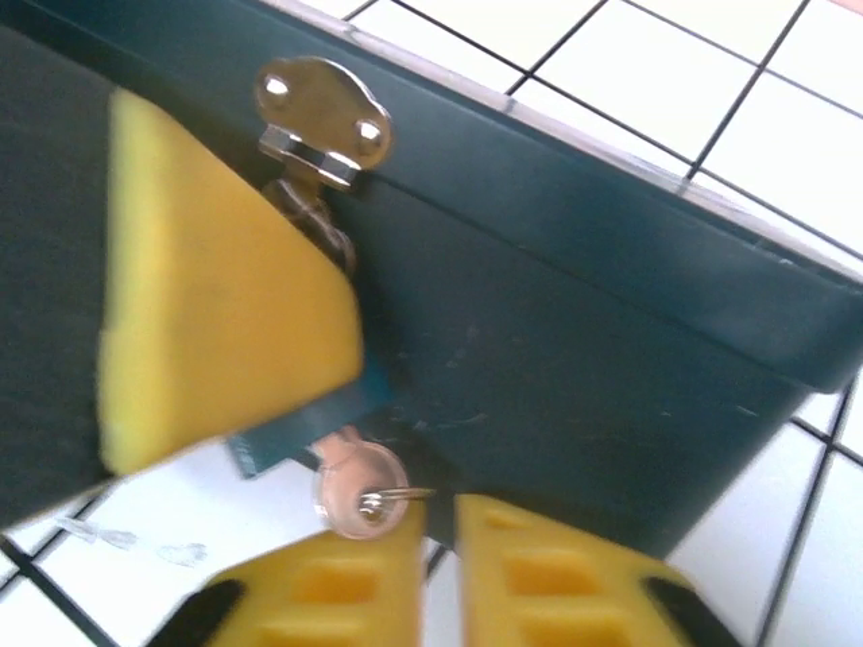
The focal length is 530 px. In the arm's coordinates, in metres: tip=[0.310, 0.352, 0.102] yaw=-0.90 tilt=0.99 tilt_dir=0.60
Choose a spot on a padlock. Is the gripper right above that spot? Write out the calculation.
Padlock: at (274, 445)
Going straight down, the gripper lands at: (413, 576)
Gap right in the image ≈ -0.025 m
Gap up in the image ≈ 0.004 m
Image right, in the arm's axes = (cos(yaw), sin(yaw)) = (cos(-0.90), sin(-0.90)) = (0.622, -0.783)
Image up, in the arm's axes = (-sin(yaw), cos(yaw)) = (0.783, 0.622)
Move = gap right * image right + gap up * image up = -0.025 * (0.622, -0.783) + 0.004 * (0.783, 0.622) = (-0.012, 0.022) m
Target = tip + move = (0.310, 0.352) + (-0.012, 0.022) = (0.298, 0.374) m
Length of the move = sqrt((-0.012)^2 + 0.022^2) = 0.025 m
Lined up (within 0.02 m)? 0.025 >= 0.02, so no
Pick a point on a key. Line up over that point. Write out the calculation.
Key: at (358, 492)
Going straight down, the gripper lands at: (413, 576)
Gap right in the image ≈ -0.014 m
Gap up in the image ≈ 0.001 m
Image right, in the arm's axes = (cos(yaw), sin(yaw)) = (cos(-0.90), sin(-0.90)) = (0.622, -0.783)
Image up, in the arm's axes = (-sin(yaw), cos(yaw)) = (0.783, 0.622)
Move = gap right * image right + gap up * image up = -0.014 * (0.622, -0.783) + 0.001 * (0.783, 0.622) = (-0.008, 0.012) m
Target = tip + move = (0.310, 0.352) + (-0.008, 0.012) = (0.302, 0.364) m
Length of the move = sqrt((-0.008)^2 + 0.012^2) = 0.014 m
Already lined up (within 0.02 m)? 0.014 < 0.02, so yes
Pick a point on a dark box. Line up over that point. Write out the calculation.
Dark box: at (580, 324)
Going straight down, the gripper lands at: (413, 576)
Gap right in the image ≈ 0.019 m
Gap up in the image ≈ 0.023 m
Image right, in the arm's axes = (cos(yaw), sin(yaw)) = (cos(-0.90), sin(-0.90)) = (0.622, -0.783)
Image up, in the arm's axes = (-sin(yaw), cos(yaw)) = (0.783, 0.622)
Move = gap right * image right + gap up * image up = 0.019 * (0.622, -0.783) + 0.023 * (0.783, 0.622) = (0.030, -0.001) m
Target = tip + move = (0.310, 0.352) + (0.030, -0.001) = (0.340, 0.351) m
Length of the move = sqrt(0.030^2 + (-0.001)^2) = 0.030 m
Already lined up (within 0.02 m)? 0.030 >= 0.02, so no
